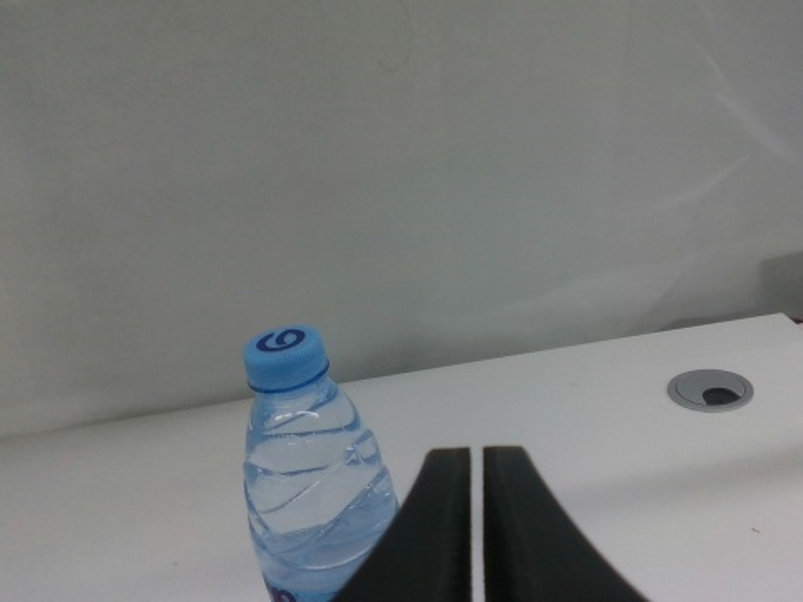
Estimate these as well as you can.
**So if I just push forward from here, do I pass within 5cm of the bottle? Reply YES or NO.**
NO

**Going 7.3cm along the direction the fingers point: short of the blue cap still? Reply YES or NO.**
YES

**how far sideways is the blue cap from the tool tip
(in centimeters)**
left: 6.8

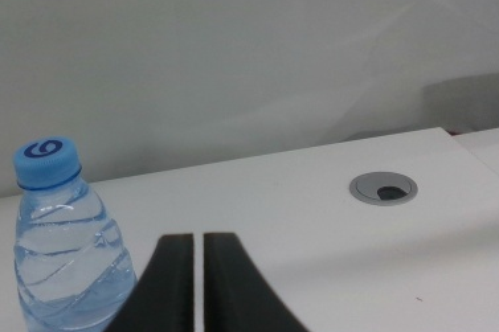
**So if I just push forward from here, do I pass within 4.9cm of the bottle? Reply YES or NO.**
NO

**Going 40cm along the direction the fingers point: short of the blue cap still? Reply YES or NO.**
NO

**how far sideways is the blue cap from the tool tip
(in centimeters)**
left: 6.8

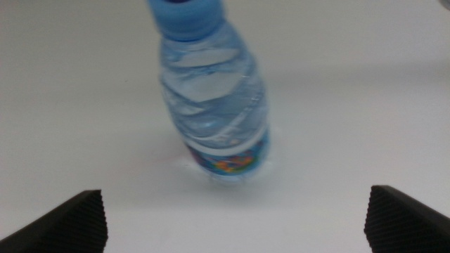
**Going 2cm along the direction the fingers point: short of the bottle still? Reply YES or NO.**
YES

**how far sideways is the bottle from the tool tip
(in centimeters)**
left: 1.2

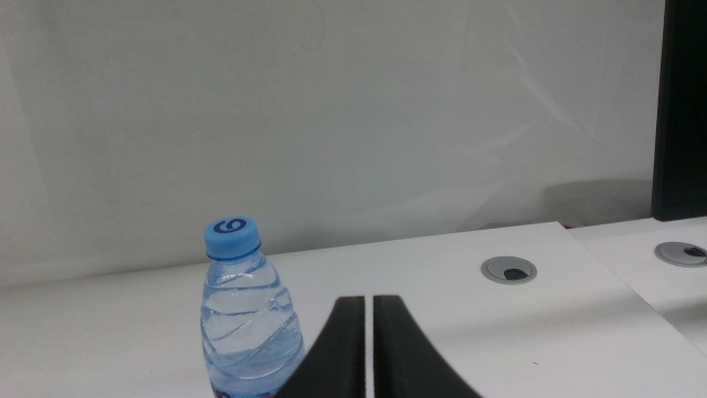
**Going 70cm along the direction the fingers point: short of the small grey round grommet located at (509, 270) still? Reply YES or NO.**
NO

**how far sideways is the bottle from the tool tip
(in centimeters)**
left: 6.5

